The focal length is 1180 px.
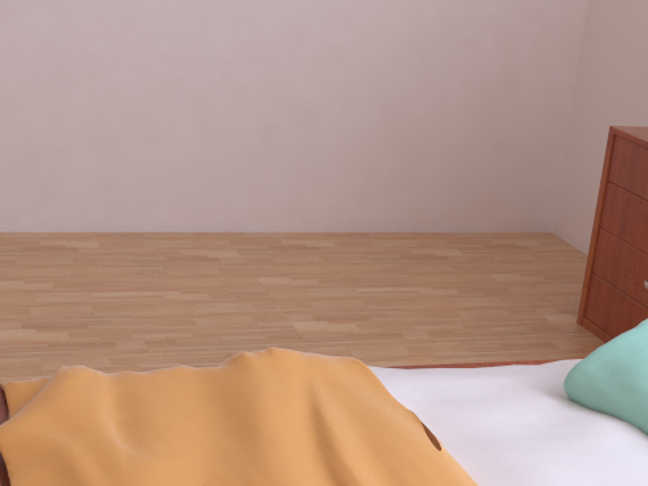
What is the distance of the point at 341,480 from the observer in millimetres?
1843

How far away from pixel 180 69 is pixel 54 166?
52cm

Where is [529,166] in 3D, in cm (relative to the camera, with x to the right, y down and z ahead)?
(78, -29, 441)

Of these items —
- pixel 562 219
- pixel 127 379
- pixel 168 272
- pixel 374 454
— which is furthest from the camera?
pixel 562 219

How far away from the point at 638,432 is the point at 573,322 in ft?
4.85

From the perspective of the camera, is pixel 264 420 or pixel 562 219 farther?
pixel 562 219

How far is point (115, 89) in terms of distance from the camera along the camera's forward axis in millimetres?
3818

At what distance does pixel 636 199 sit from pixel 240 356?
5.03 ft

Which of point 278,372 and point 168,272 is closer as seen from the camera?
point 278,372

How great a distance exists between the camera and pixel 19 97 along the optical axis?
3.73 meters

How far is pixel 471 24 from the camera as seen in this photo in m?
4.14

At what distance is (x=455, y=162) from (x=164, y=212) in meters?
1.08

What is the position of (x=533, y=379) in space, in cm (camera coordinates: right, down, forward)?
(42, 27, 235)

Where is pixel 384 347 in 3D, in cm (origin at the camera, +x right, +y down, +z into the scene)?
(17, 29, 326)

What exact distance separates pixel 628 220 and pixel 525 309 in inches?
19.3

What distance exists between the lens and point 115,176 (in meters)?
3.91

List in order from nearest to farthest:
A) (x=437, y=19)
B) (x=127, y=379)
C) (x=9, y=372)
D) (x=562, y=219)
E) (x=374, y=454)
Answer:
1. (x=374, y=454)
2. (x=127, y=379)
3. (x=9, y=372)
4. (x=437, y=19)
5. (x=562, y=219)

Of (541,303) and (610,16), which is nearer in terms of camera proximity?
(541,303)

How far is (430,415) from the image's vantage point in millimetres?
2176

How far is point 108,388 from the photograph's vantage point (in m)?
2.10

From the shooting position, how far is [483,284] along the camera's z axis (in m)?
3.86

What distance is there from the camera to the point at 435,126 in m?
4.23

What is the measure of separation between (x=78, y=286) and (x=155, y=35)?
0.89m
